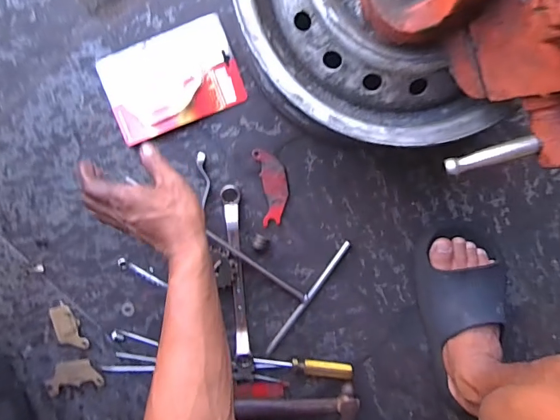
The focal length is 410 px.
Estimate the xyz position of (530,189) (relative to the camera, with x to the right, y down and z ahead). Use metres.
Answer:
(0.349, -0.029, 0.591)

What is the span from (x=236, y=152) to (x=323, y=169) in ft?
0.400

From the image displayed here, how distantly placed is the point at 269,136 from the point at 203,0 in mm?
192

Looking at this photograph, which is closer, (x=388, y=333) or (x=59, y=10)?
(x=59, y=10)

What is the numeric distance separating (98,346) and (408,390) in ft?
1.498

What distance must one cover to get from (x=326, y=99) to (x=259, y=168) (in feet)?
0.507

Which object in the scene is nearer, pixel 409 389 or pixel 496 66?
pixel 496 66

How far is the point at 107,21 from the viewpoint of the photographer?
0.528 metres

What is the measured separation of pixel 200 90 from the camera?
535mm

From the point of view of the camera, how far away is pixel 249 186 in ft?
1.863

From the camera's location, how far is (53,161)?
21.43 inches

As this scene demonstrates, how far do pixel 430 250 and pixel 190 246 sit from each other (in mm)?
337

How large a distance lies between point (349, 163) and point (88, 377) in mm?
478

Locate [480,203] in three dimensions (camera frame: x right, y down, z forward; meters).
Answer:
(0.280, -0.009, 0.590)

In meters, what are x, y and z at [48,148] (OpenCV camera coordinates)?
(-0.309, -0.082, 0.541)

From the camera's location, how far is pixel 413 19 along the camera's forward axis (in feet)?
1.198

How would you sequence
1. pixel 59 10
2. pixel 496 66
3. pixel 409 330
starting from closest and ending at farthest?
pixel 496 66 < pixel 59 10 < pixel 409 330

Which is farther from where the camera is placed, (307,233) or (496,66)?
(307,233)

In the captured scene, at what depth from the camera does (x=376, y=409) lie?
2.027ft

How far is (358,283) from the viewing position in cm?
59.6

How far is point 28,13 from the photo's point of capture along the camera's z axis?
1.711 ft

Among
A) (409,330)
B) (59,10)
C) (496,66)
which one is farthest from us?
(409,330)

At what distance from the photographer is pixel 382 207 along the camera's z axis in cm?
58.3
